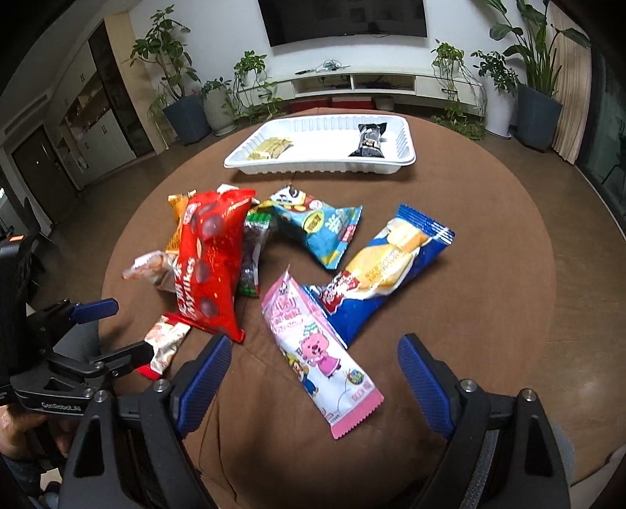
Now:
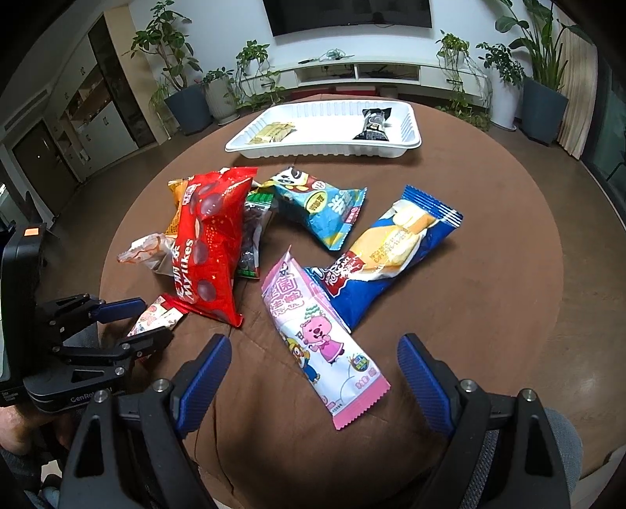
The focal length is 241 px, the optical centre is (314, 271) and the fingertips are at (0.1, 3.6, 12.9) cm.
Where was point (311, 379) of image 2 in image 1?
[310, 392]
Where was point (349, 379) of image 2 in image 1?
[345, 392]
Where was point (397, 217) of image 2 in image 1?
[391, 236]
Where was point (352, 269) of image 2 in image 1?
[348, 287]
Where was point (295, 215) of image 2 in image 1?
[293, 234]
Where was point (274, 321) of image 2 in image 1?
[274, 337]
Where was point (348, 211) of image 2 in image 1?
[344, 229]
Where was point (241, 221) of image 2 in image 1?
[241, 240]
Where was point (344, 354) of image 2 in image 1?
[341, 369]
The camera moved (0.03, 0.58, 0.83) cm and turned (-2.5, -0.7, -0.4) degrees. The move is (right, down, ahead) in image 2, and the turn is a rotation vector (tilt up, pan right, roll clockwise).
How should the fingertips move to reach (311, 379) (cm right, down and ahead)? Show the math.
Same point in image 1: (310, 392)
Lens distortion: small
Without the rotation = (310, 392) rotated by (2.5, 0.7, 0.4) degrees = (312, 379)
Shift in x = 312 - 311 = 1 px, too small to triangulate
Depth ≈ 13.0 cm
Right of the camera ≈ -0.2 cm
Down from the camera ≈ 6.3 cm
Offset = (right, down, depth) - fingertips = (-0.2, 6.3, 13.0) - (0.1, 3.6, 12.9) = (-0.3, 2.7, 0.1) cm
Would the fingertips close on that exact spot? no
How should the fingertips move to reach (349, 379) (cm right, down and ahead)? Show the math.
Same point in image 1: (345, 392)
Lens distortion: too large to triangulate
Depth ≈ 11.6 cm
Right of the camera ≈ 1.8 cm
Down from the camera ≈ 5.6 cm
Offset = (right, down, depth) - fingertips = (1.8, 5.6, 11.6) - (0.1, 3.6, 12.9) = (1.7, 2.0, -1.3) cm
Would the fingertips close on that exact spot? maybe
